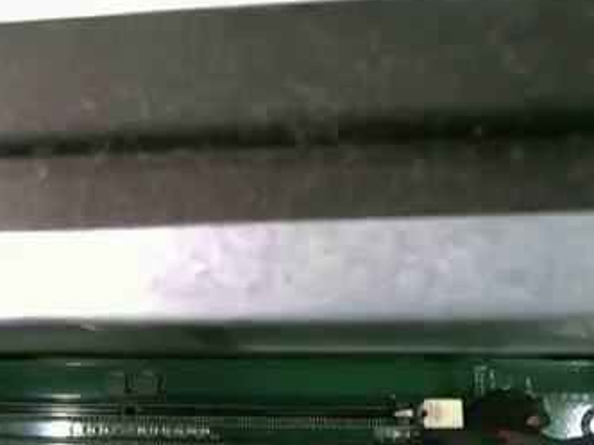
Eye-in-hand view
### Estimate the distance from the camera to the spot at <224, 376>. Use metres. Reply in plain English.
From the viewpoint of this photo, the spot at <224, 376> is 0.183 meters away.

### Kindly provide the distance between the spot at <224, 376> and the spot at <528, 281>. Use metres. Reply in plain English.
The direct distance between the spot at <224, 376> and the spot at <528, 281> works out to 0.153 meters.

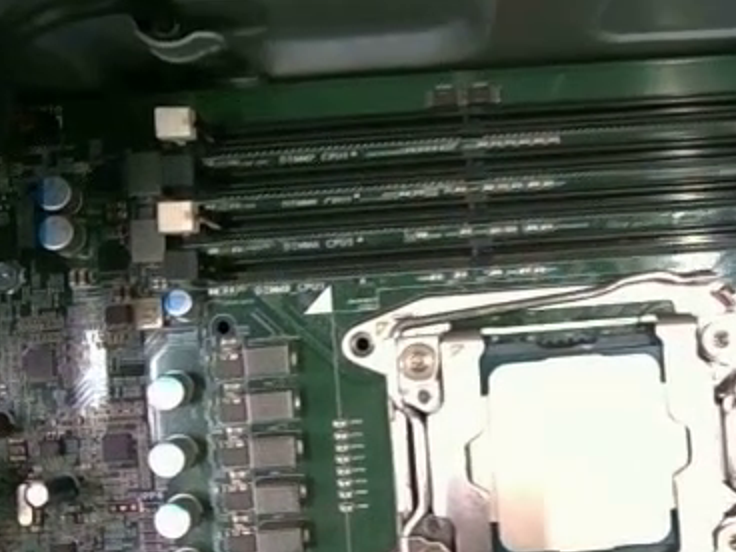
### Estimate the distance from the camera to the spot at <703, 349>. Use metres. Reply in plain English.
From the viewpoint of this photo, the spot at <703, 349> is 0.174 meters away.

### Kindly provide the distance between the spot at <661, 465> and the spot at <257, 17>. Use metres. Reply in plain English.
The direct distance between the spot at <661, 465> and the spot at <257, 17> works out to 0.130 meters.

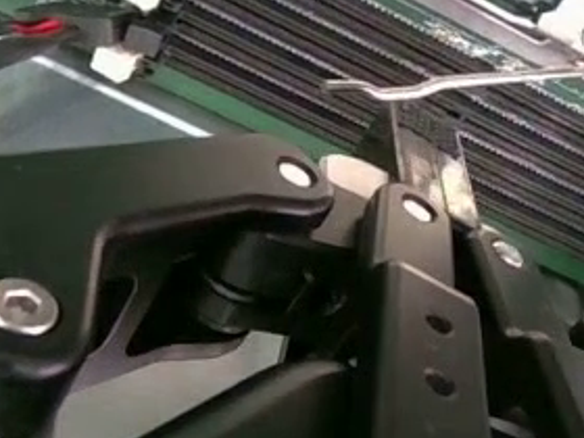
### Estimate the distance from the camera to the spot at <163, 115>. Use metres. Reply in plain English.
From the viewpoint of this photo, the spot at <163, 115> is 0.209 meters away.

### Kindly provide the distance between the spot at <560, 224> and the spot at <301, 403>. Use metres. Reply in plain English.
The direct distance between the spot at <560, 224> and the spot at <301, 403> works out to 0.149 meters.

